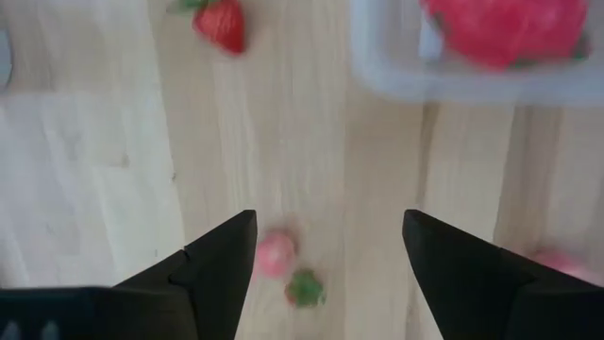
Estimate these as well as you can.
<question>Relative to the gripper, how far over to the left or right is the green leaf near (x=306, y=288)?</question>
<answer>Left 0.9 cm.</answer>
<question>How far do you have to raise or lower the gripper, in its own frame, to point straight at the green leaf near (x=306, y=288)?</question>
<answer>Down 10.5 cm.</answer>
<question>The green leaf near (x=306, y=288): still ahead of the fingertips after they advance 13 cm in the direction they face?</question>
<answer>No.</answer>
